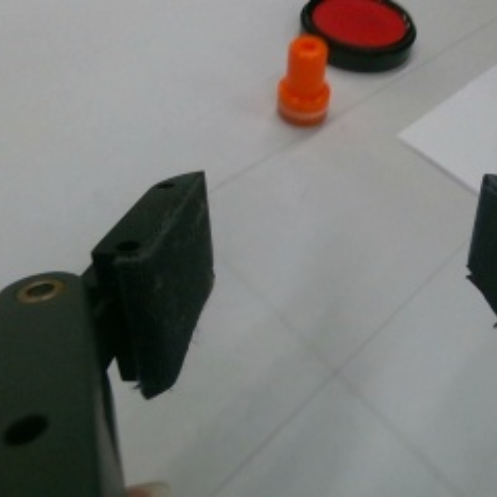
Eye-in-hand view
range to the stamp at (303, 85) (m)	0.207
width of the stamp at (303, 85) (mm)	20
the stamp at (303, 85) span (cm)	4.0
